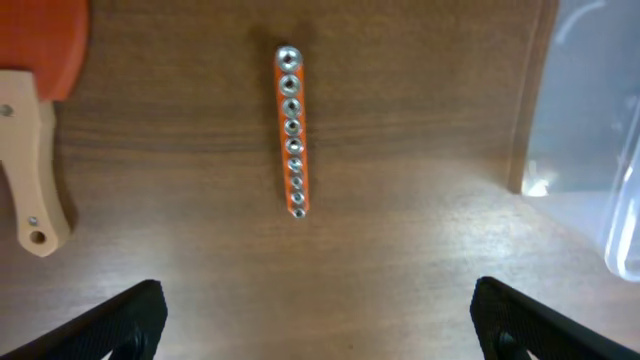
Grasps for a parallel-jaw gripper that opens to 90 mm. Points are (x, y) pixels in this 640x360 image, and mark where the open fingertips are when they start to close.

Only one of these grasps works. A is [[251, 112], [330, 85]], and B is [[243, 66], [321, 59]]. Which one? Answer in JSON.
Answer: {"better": "A", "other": "off_balance"}

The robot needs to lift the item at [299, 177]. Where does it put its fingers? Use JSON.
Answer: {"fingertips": [[265, 137], [319, 133]]}

